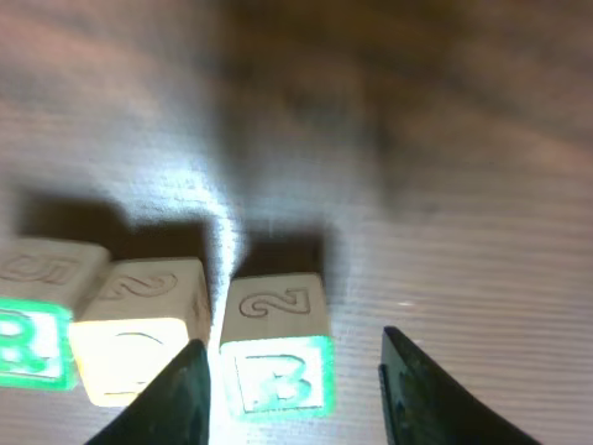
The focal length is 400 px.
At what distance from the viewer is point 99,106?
0.105 m

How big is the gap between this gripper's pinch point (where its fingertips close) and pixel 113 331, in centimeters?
4.4

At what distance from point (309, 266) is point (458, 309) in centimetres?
5.5

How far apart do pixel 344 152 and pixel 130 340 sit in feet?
0.250

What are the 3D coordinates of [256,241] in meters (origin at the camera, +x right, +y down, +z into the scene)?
(-0.013, 0.006, 0.124)

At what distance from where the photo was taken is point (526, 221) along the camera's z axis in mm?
127

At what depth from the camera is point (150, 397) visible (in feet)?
0.219

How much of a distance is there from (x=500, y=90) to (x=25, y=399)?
192 millimetres

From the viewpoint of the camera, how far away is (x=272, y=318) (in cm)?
11.0

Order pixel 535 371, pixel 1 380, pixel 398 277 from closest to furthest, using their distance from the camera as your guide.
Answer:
pixel 1 380 → pixel 398 277 → pixel 535 371

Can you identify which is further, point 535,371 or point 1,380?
point 535,371

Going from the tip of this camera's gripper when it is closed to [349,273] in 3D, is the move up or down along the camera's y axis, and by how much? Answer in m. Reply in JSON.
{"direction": "up", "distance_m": 0.018}

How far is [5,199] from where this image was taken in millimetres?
114

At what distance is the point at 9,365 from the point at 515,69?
15.5 centimetres

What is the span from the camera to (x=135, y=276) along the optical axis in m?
0.115

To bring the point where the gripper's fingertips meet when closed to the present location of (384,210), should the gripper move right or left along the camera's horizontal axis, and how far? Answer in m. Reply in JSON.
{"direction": "right", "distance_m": 0.030}

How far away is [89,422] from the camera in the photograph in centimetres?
15.3

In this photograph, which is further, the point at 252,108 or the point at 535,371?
the point at 535,371

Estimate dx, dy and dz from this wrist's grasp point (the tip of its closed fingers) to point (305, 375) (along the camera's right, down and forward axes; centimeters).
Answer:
(0.6, 0.6, 1.2)

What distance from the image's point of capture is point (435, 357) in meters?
0.149

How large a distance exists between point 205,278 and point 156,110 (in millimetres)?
54

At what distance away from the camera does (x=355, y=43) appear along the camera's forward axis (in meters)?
0.103

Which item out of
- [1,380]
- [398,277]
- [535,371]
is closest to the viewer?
[1,380]

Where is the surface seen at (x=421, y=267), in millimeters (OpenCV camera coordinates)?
(41, 15, 132)

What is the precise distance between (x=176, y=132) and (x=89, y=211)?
37 mm

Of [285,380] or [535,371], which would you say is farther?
[535,371]

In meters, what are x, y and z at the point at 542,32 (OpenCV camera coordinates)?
(0.063, -0.049, 0.104)
